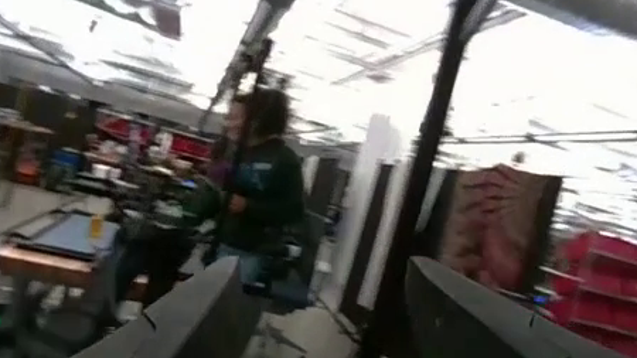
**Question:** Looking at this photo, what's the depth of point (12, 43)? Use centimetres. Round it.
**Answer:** 511 centimetres.

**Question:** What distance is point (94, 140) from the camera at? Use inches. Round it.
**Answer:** 211 inches.

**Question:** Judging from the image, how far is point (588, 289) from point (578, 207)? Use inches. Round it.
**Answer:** 30 inches.

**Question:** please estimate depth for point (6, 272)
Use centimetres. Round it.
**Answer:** 150 centimetres.

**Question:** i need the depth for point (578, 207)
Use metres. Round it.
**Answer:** 4.26 metres.

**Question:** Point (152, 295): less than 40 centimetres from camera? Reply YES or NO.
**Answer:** NO.

